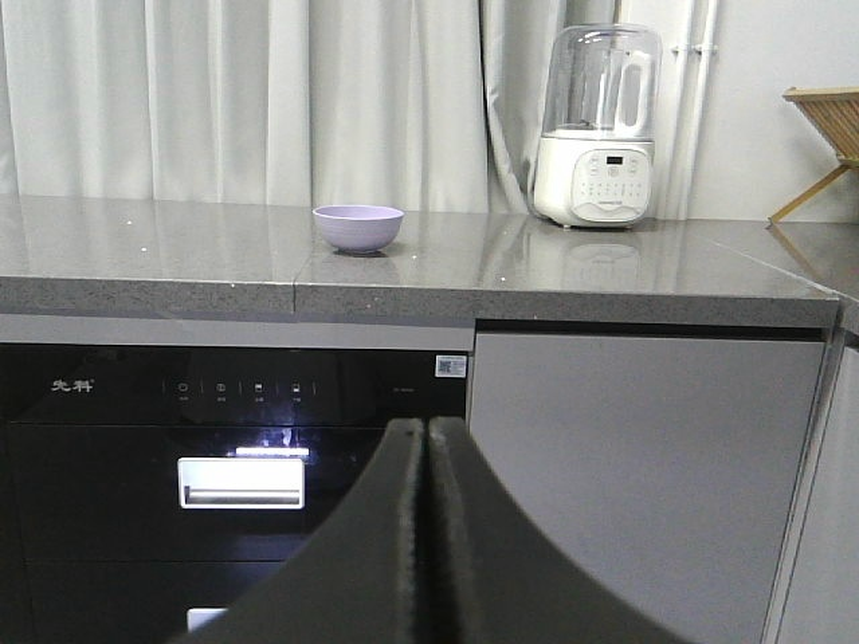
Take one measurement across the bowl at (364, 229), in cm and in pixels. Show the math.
Physical size ≈ 11.7 cm
Opposite edges: (317, 229), (399, 229)
Size in pixels = 399 - 317 = 82 px
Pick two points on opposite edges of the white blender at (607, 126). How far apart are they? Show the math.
Physical size ≈ 20.9 cm
Opposite edges: (544, 122), (651, 129)
Size in pixels = √((651 - 544)² + (129 - 122)²) = 107 px
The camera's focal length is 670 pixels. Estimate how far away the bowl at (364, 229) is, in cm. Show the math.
Depth = focal length · physical size / size in pixels = 670 · 11.7 / 82 = 95.6 cm
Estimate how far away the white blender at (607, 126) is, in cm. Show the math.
Depth = focal length · physical size / size in pixels = 670 · 20.9 / 107 = 130.9 cm
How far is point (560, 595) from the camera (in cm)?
6.8
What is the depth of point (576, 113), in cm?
130.4
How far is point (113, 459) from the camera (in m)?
0.882
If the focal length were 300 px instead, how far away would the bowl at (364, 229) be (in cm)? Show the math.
Depth = focal length · physical size / size in pixels = 300 · 11.7 / 82 = 42.8 cm
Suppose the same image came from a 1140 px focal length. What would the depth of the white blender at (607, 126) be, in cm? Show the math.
Depth = focal length · physical size / size in pixels = 1140 · 20.9 / 107 = 222.7 cm
